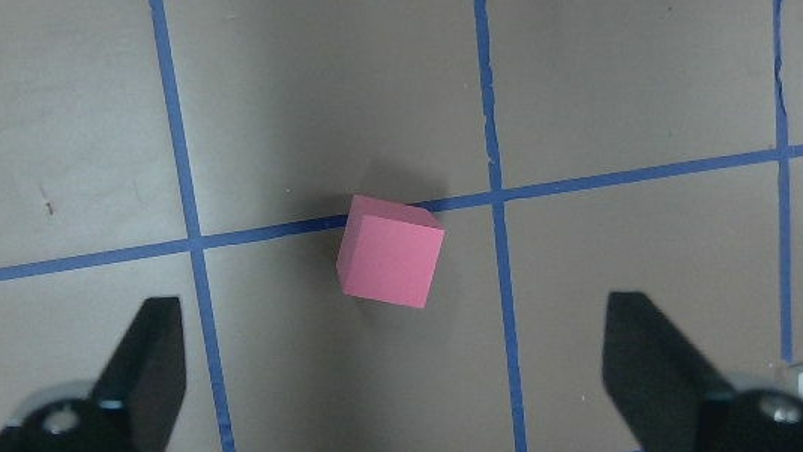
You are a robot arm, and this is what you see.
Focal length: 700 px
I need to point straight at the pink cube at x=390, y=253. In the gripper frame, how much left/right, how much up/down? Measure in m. 0.016 right, 0.107 down
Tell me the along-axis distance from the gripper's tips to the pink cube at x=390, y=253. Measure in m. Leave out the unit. 0.311
